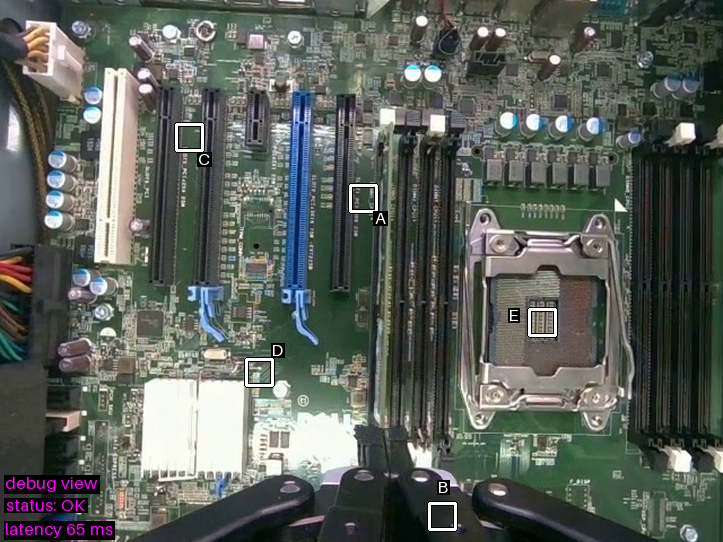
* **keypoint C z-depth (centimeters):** 20.8
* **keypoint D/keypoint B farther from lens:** keypoint D
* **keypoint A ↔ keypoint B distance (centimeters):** 15.2
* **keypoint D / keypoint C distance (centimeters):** 11.5
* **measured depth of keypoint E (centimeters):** 20.8
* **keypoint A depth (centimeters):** 21.0
